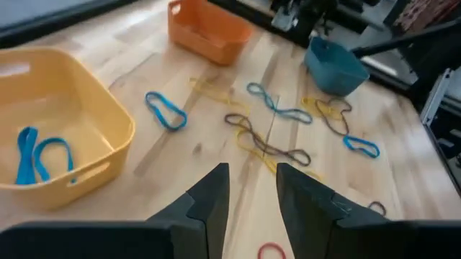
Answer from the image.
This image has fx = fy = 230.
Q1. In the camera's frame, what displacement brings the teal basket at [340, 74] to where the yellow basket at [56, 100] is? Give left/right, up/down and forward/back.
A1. Left by 41.8 cm, down by 7.9 cm and back by 20.2 cm

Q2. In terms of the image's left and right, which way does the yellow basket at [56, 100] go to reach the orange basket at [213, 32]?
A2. Right

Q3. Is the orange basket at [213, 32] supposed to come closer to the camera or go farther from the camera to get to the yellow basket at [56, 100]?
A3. Closer

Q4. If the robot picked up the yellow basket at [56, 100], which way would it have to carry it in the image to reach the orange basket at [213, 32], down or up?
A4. Up

